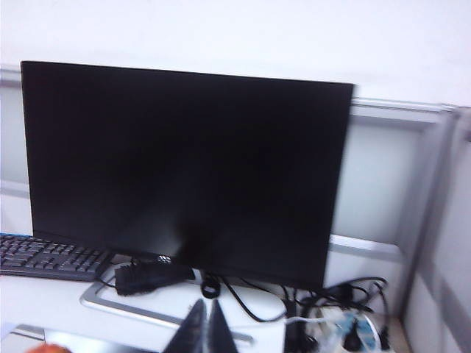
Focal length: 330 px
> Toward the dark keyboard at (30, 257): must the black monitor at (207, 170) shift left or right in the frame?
Left
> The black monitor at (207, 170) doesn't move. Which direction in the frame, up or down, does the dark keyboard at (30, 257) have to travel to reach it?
Up
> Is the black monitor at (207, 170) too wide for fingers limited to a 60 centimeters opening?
Nope
